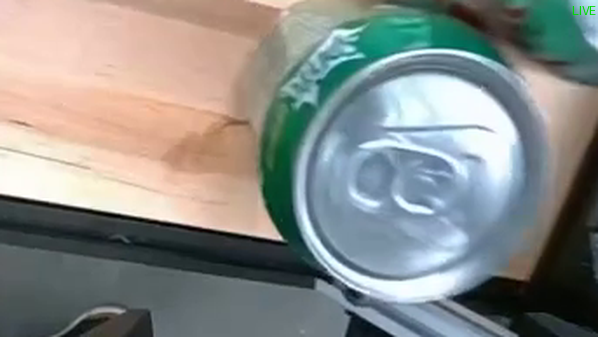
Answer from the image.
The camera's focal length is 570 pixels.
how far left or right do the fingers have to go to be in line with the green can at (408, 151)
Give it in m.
right 0.014
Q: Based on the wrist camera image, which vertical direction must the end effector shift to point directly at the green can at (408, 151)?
up
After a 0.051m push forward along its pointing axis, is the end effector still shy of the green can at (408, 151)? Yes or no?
No.
